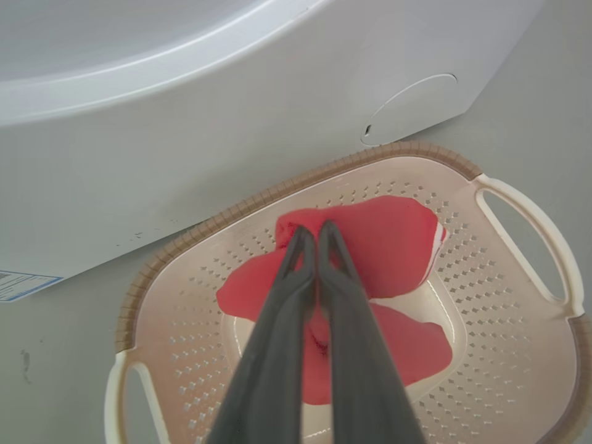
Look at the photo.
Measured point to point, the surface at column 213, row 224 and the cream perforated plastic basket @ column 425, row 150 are 18.1 cm apart.
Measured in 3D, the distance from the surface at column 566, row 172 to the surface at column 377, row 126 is 28.4 cm.
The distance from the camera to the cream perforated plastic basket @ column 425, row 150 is 23.7 cm.
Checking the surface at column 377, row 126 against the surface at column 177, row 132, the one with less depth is the surface at column 177, row 132.
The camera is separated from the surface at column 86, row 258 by 35.9 cm.
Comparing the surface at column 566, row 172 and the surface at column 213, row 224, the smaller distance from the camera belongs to the surface at column 213, row 224.
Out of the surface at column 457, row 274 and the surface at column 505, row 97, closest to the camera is the surface at column 457, row 274.
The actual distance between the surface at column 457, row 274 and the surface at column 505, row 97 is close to 29.3 cm.
